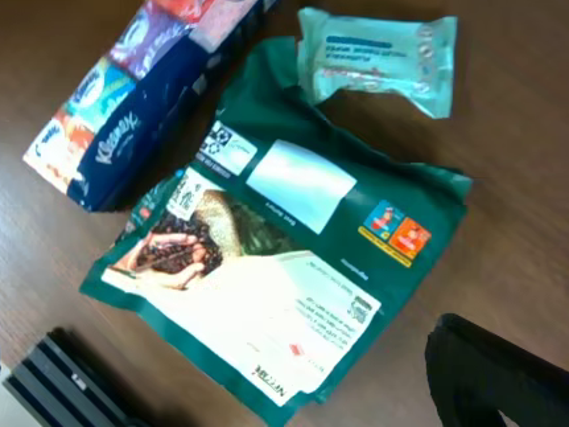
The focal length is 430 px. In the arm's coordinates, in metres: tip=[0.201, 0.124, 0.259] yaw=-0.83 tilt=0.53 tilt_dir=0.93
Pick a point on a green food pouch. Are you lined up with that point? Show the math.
Green food pouch: pixel (268, 262)
Going straight down, the gripper lands at: (251, 259)
Gap right in the image ≈ 0.011 m
Gap up in the image ≈ -0.001 m
Image right, in the arm's axes = (cos(yaw), sin(yaw)) = (cos(-0.83), sin(-0.83)) = (0.675, -0.738)
Image up, in the arm's axes = (-sin(yaw), cos(yaw)) = (0.738, 0.675)
Move = gap right · image right + gap up · image up = 0.011 · (0.675, -0.738) + (-0.001) · (0.738, 0.675) = (0.007, -0.009) m
Goal = tip + move = (0.201, 0.124) + (0.007, -0.009) = (0.208, 0.115) m
Distance to move = √(0.007² + (-0.009)²) = 0.011 m
Lined up (within 0.02 m)? 0.011 < 0.02, so yes
